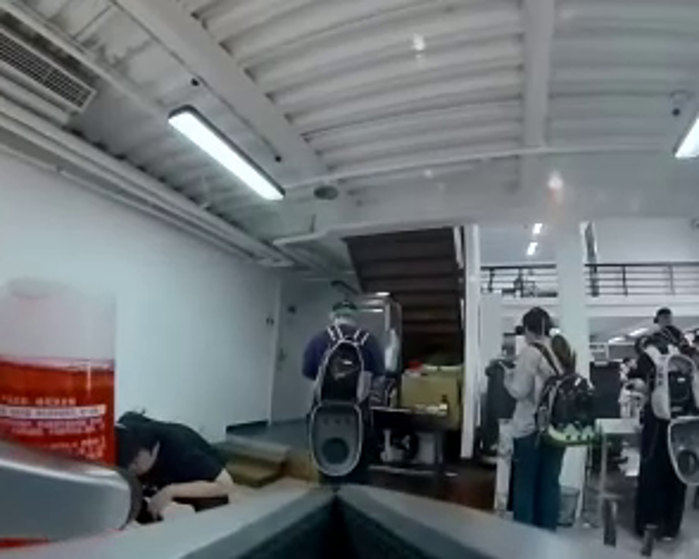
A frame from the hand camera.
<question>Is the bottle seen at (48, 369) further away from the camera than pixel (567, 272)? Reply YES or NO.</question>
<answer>NO.</answer>
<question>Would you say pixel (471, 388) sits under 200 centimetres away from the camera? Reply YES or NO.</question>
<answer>NO.</answer>
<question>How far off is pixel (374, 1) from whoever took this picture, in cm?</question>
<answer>About 163.3 centimetres.</answer>
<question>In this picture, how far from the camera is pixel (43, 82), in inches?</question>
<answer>About 66.0 inches.</answer>
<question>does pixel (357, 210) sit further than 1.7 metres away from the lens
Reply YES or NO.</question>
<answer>YES.</answer>
